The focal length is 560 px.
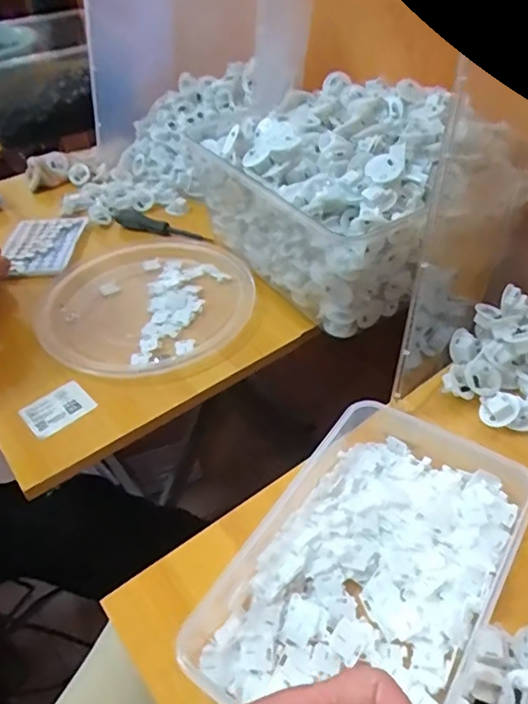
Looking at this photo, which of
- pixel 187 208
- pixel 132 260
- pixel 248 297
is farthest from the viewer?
pixel 187 208

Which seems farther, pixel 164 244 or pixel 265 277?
pixel 164 244

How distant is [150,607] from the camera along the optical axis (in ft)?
1.291

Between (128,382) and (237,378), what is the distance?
0.104 metres

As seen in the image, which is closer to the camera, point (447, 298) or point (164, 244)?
point (447, 298)

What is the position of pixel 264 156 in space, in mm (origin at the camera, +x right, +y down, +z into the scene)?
(0, -199, 567)

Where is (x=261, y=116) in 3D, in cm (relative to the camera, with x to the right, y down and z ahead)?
(-0.3, -28.0, 66.1)

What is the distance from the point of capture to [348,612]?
36.2cm

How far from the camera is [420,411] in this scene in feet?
1.630

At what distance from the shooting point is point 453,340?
1.700 ft

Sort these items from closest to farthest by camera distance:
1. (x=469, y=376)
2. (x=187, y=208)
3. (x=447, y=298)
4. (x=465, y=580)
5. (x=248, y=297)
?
1. (x=465, y=580)
2. (x=469, y=376)
3. (x=447, y=298)
4. (x=248, y=297)
5. (x=187, y=208)

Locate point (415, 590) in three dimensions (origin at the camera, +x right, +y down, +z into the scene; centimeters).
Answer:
(9.9, 15.5, 36.2)

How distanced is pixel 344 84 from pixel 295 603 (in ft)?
1.833

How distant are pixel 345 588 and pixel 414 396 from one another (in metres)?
0.196

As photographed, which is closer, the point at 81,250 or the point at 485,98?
the point at 485,98

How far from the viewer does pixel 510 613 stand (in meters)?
0.361

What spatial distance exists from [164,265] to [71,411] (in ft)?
0.802

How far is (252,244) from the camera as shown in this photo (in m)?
0.634

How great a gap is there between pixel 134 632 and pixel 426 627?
7.75 inches

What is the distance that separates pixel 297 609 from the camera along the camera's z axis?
36.2cm

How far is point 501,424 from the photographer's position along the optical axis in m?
0.462

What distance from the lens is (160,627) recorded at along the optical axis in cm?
39.4

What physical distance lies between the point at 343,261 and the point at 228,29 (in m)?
0.646
